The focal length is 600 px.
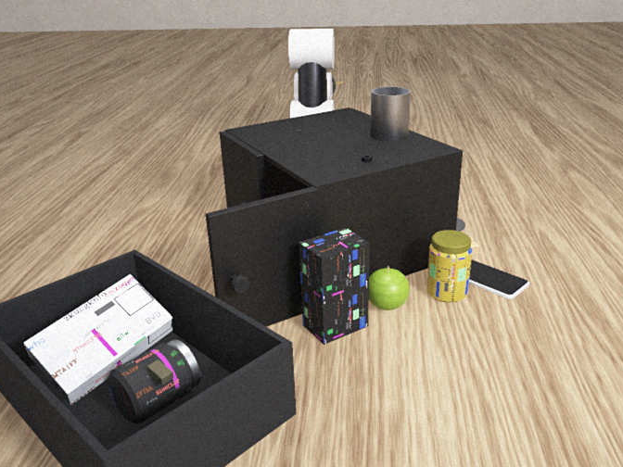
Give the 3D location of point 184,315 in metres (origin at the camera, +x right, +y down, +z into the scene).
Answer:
(-0.199, 0.128, 0.931)

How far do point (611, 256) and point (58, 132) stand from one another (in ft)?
5.783

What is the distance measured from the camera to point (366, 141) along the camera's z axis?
1.148m

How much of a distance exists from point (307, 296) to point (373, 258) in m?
0.176

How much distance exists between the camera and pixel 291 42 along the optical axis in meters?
1.388

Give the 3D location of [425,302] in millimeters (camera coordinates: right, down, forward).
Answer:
(200, 121, 1045)

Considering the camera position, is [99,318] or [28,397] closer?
[28,397]

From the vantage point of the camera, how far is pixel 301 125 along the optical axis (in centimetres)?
125.7

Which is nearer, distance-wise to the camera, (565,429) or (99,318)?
(565,429)

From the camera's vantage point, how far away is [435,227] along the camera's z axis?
1.118 metres

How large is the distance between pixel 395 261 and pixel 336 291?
22.0 cm

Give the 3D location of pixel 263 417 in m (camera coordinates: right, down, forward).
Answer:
(-0.061, 0.235, 0.760)

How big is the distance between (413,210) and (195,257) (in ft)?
1.498

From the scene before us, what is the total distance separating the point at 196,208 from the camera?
1445 mm

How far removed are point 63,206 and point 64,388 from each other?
832 mm

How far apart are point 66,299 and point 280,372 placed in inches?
15.21

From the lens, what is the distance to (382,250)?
1072 mm

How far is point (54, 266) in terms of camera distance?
120.4 centimetres

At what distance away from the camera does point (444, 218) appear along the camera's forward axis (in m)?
1.121

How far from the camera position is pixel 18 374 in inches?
29.18
